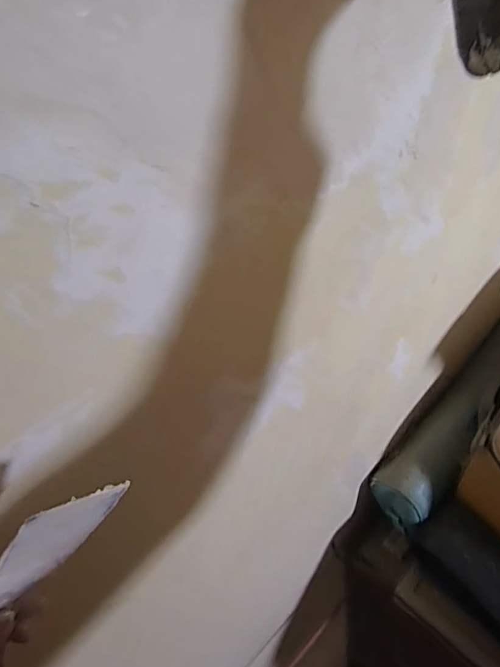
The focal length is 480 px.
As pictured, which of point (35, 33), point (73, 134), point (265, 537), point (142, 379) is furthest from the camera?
point (265, 537)

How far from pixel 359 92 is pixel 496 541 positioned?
1.886 ft

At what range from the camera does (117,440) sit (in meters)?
0.328

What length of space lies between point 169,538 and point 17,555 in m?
0.218

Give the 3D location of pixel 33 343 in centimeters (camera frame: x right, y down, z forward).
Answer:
(-10.3, 0.4, 24.5)

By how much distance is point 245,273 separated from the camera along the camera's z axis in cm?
32.9

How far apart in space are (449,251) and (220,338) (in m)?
0.334

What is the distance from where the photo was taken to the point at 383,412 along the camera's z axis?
0.635m

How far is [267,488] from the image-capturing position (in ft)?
1.739

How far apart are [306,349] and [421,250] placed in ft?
0.551

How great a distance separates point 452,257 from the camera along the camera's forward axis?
55.8 cm

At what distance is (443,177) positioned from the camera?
1.447 feet

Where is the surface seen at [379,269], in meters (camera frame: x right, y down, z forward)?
(0.125, -0.062, 0.450)

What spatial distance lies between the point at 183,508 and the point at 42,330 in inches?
9.08

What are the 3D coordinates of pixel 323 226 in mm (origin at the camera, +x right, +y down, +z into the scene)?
(57, -83, 363)

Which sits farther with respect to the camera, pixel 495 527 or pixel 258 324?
pixel 495 527

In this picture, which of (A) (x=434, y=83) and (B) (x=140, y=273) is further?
(A) (x=434, y=83)

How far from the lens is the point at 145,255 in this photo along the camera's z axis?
26.3cm

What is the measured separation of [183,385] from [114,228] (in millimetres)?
135

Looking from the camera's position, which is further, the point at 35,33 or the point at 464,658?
the point at 464,658

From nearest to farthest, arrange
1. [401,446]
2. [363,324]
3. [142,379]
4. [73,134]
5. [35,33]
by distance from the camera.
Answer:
1. [35,33]
2. [73,134]
3. [142,379]
4. [363,324]
5. [401,446]

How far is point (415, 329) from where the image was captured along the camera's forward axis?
1.882ft

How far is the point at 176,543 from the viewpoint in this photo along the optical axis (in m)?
0.445
